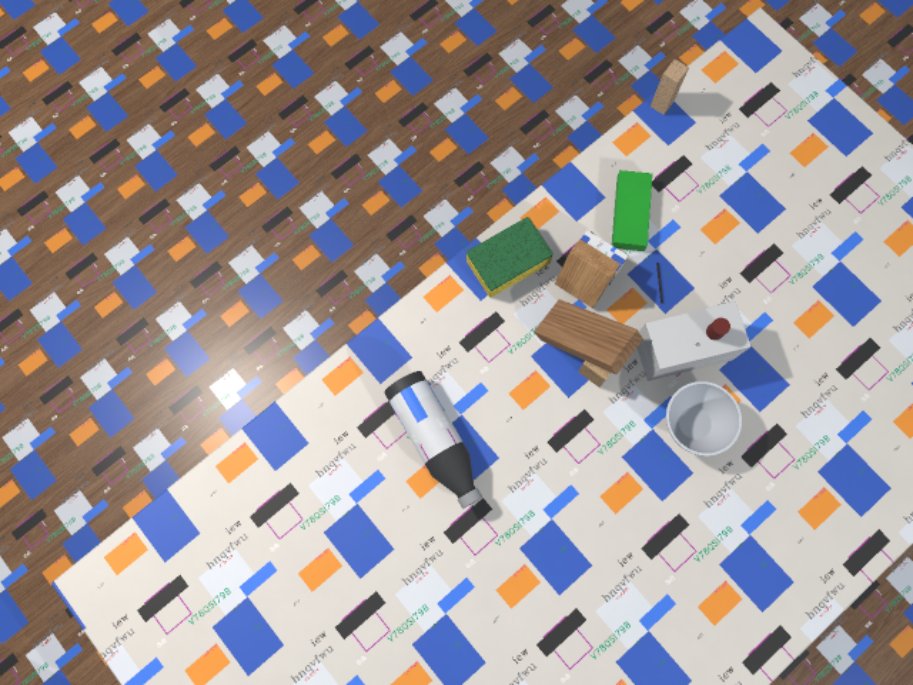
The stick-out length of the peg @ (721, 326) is 3 cm.
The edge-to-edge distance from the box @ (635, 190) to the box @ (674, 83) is 11 cm.
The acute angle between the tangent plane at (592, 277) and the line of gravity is 22°.
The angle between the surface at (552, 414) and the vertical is 90°.
